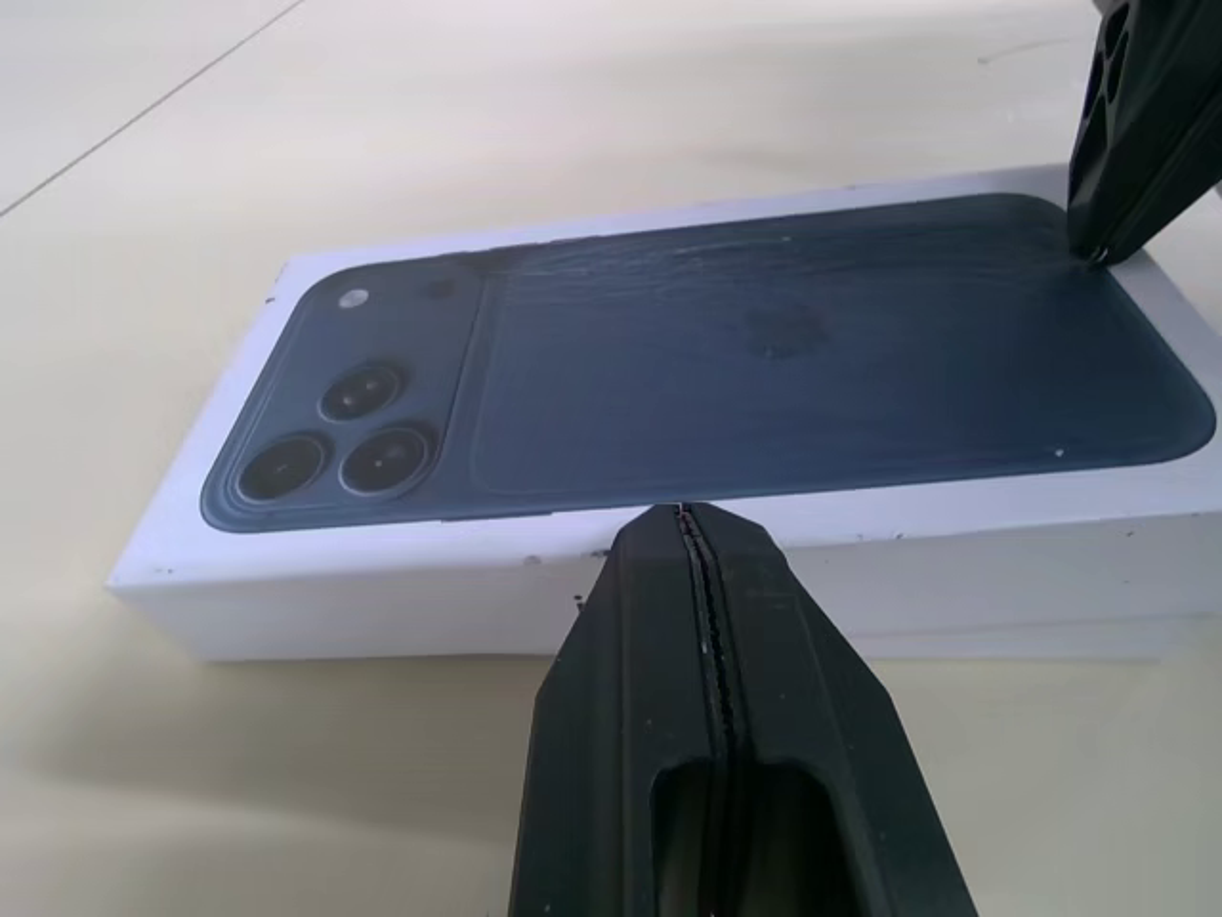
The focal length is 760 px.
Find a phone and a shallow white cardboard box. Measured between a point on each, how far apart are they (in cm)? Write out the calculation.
Phone: pixel (923, 342), depth ≈ 12.1 cm
Shallow white cardboard box: pixel (1096, 564), depth ≈ 9.8 cm
Offset in the image plane ≈ 3.5 cm
Depth offset = 12.1 − 9.8 = 2.3 cm
Distance = √(offset in the image plane² + depth offset²) = √(3.5² + 2.3²) = 4.2 cm
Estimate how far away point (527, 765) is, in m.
0.061
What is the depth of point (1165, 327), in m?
0.114
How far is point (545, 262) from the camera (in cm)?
15.1
